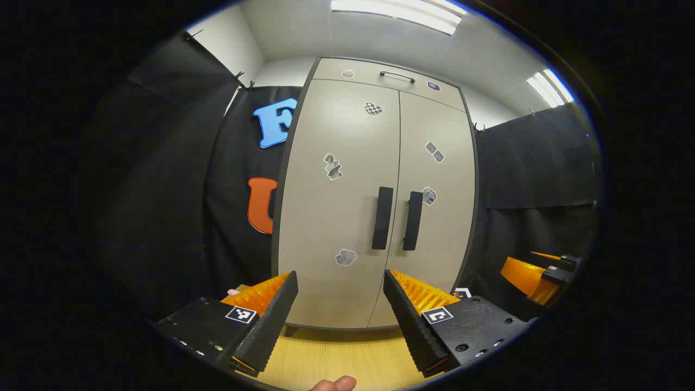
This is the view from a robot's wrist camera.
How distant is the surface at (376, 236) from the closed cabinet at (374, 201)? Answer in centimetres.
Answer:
~8.3 cm
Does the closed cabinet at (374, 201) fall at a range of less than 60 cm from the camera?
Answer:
yes
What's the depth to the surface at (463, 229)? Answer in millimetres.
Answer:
~355 mm
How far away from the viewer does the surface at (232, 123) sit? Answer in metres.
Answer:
~0.720 m
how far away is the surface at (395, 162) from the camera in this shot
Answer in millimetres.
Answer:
~361 mm
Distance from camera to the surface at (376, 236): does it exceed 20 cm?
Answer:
yes
